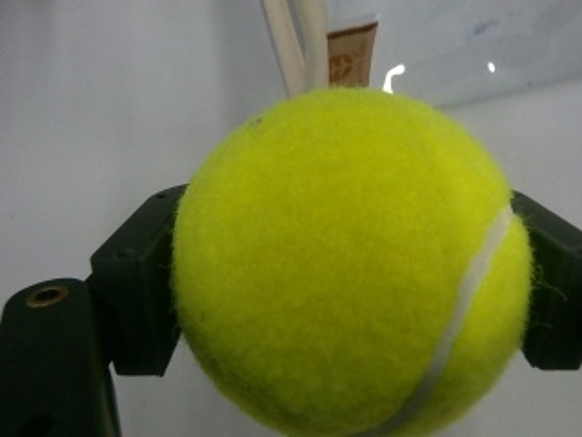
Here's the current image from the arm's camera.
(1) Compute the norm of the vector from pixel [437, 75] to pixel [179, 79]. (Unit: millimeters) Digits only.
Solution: 122
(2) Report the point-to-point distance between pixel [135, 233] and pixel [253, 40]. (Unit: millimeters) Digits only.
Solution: 145
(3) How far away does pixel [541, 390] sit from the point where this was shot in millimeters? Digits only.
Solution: 137
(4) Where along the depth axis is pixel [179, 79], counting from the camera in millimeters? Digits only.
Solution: 196
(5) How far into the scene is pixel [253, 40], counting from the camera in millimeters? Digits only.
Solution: 193
